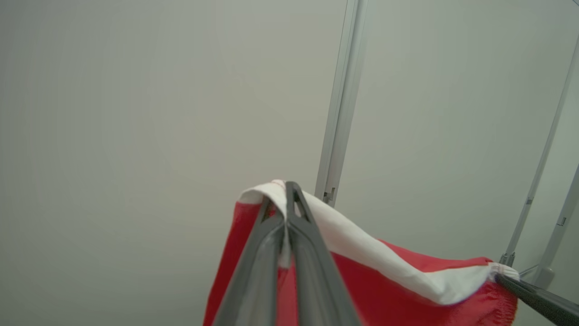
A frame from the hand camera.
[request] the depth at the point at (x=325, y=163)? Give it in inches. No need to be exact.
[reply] 21
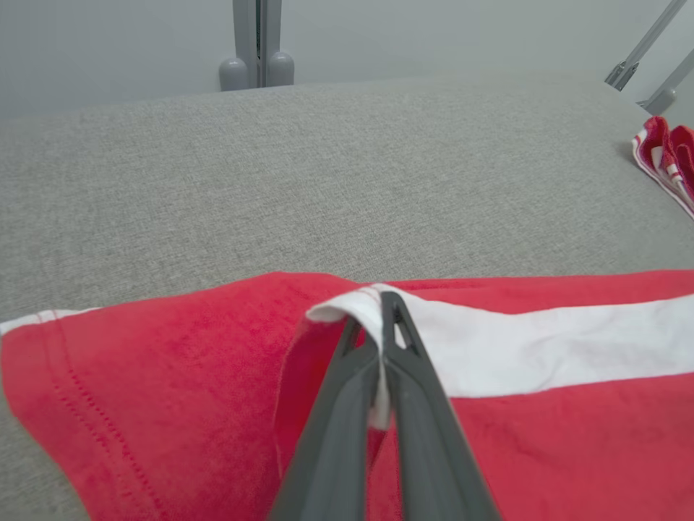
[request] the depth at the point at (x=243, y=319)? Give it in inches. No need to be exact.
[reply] 6
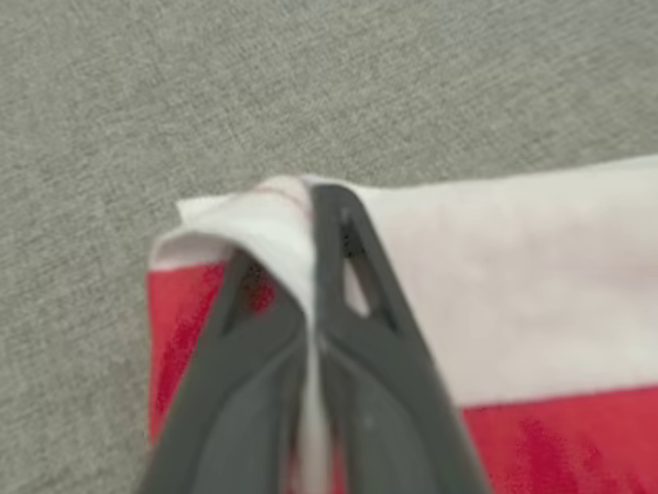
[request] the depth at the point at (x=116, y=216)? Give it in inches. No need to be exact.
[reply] 6
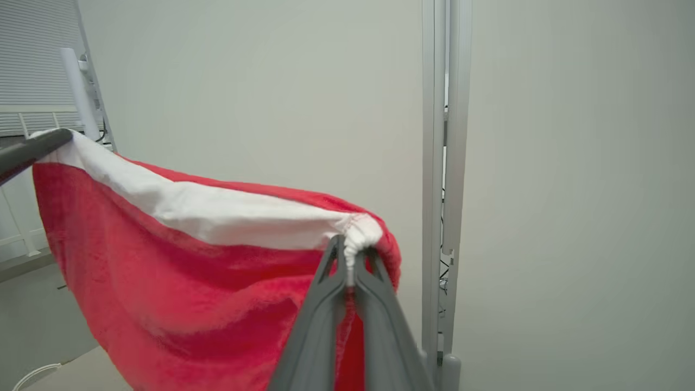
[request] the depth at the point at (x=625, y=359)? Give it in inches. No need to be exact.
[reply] 17
